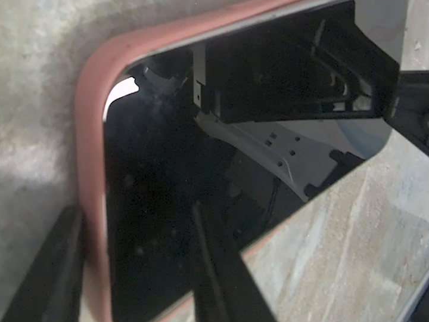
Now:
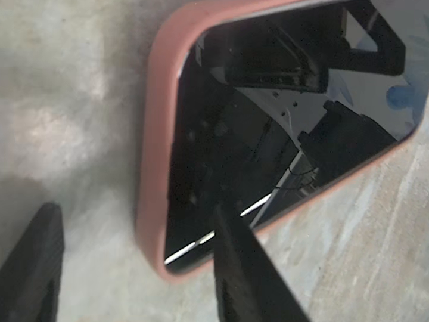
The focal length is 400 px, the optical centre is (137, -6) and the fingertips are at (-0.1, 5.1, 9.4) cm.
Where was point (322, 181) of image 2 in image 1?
[272, 223]
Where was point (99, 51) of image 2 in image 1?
out of view
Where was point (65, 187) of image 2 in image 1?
out of view
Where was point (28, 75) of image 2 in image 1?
out of view
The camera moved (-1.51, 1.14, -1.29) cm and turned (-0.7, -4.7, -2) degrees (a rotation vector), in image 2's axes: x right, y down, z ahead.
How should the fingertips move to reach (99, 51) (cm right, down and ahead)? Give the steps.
Same point in image 1: out of view, so can't triangulate
Depth ≈ 9.7 cm
Right of the camera = (x - centre x) · depth / focal length = (99 - 137) · 9.7 / 400 = -0.9 cm
Down from the camera = (y - centre y) · depth / focal length = (51 - (-6)) · 9.7 / 400 = 1.4 cm
From the fingertips = (right, down, depth) - fingertips = (-0.9, 1.4, 9.7) - (-0.1, 5.1, 9.4) = (-0.8, -3.7, 0.3) cm
If I closed now, would that point be between the fingertips? no
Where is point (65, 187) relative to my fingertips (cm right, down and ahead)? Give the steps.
Same point in image 1: out of view, so can't triangulate
Depth ≈ 9.8 cm
Right of the camera ≈ -1.8 cm
Down from the camera ≈ 4.4 cm
From the fingertips = (right, down, depth) - fingertips = (-1.8, 4.4, 9.8) - (-0.1, 5.1, 9.4) = (-1.7, -0.7, 0.4) cm
If I closed now, would that point be between the fingertips? maybe
